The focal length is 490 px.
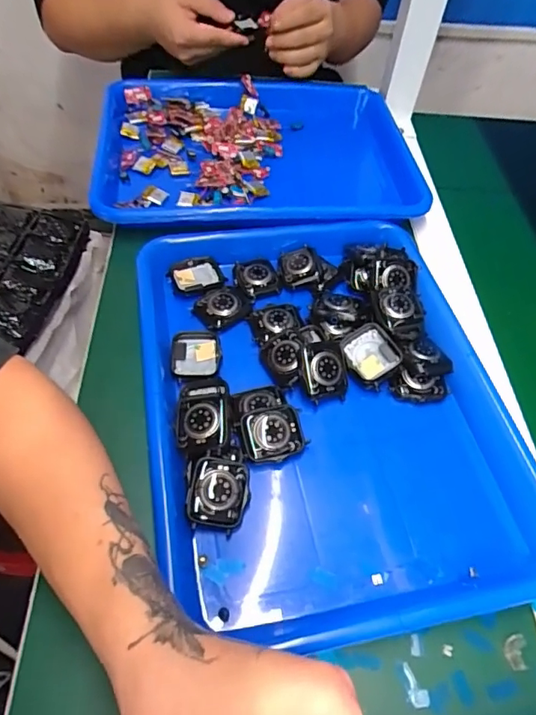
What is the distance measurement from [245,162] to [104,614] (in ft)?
1.509

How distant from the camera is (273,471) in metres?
0.340

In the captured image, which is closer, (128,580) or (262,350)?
(128,580)

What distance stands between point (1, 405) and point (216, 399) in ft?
0.441

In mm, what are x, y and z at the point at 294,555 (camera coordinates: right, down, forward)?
(17, 124, 308)

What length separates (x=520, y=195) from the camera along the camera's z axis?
76.9 centimetres

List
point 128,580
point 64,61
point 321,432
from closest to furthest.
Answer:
1. point 128,580
2. point 321,432
3. point 64,61

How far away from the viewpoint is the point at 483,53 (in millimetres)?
1127

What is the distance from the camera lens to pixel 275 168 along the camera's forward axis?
548 millimetres

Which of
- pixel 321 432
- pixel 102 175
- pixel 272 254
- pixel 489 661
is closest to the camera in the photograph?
pixel 489 661

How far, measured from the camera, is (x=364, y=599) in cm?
29.5

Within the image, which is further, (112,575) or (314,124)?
(314,124)

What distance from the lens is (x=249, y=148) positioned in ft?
1.802

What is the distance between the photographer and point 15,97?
115.8 cm

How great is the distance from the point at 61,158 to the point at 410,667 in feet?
4.526

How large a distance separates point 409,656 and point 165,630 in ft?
0.517

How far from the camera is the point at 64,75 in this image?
1.049 metres

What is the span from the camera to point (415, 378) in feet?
1.243

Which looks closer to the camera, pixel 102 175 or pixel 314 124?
pixel 102 175

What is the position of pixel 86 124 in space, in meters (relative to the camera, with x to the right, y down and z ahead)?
(-0.434, -0.555, 1.177)

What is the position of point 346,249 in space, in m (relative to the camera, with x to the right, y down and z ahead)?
(0.072, -0.099, 0.456)

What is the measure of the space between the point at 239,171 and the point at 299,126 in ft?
0.367

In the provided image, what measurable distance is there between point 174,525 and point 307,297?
0.722ft
